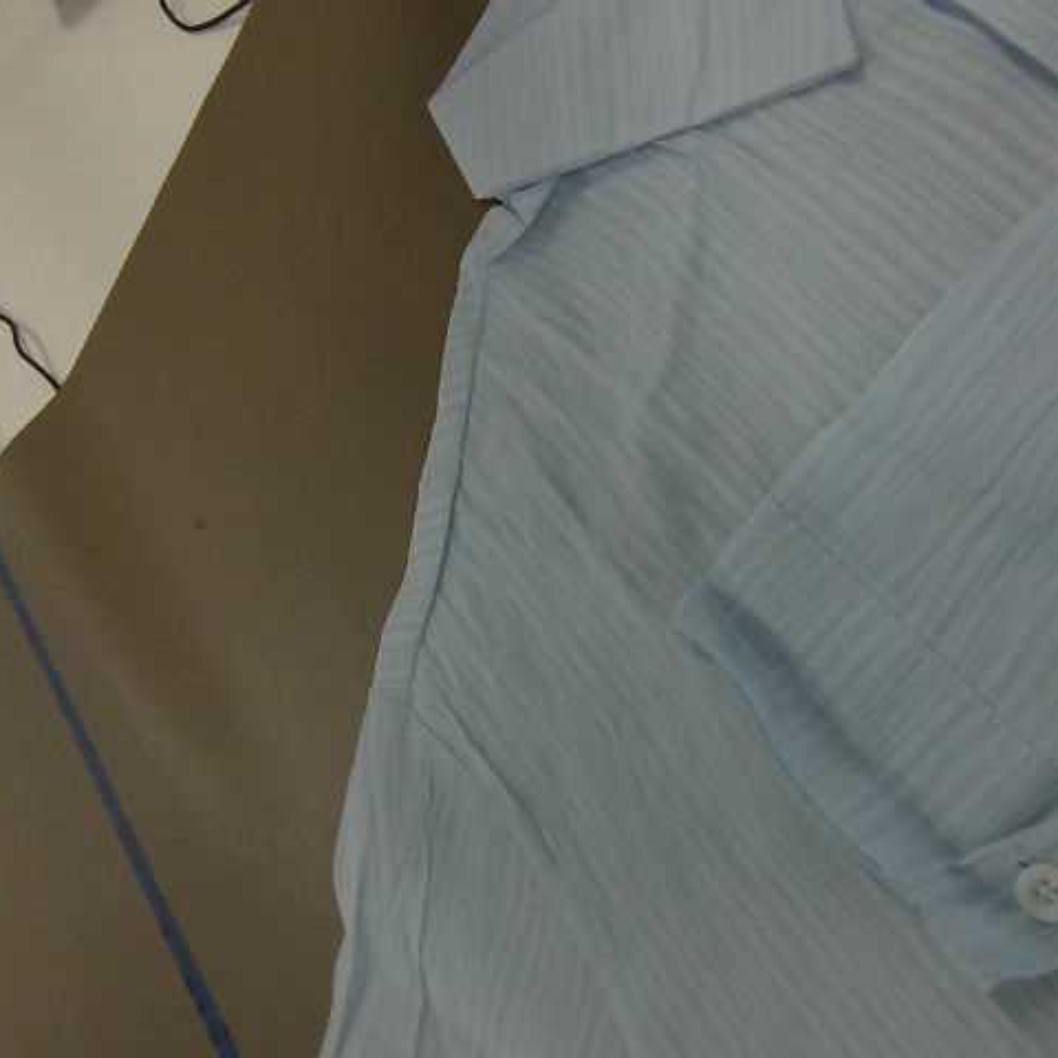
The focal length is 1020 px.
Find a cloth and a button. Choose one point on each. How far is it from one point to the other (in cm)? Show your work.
Cloth: at (816, 386), depth ≈ 24.8 cm
Button: at (1048, 891), depth ≈ 21.2 cm
Offset in the image plane ≈ 11.8 cm
Depth offset = 24.8 - 21.2 = 3.6 cm
Total distance = √(offset in the image plane² + depth offset²) = √(11.8² + 3.6²) = 12.3 cm
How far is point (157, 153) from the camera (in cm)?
59.9
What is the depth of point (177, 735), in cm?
38.8
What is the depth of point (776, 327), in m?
0.255
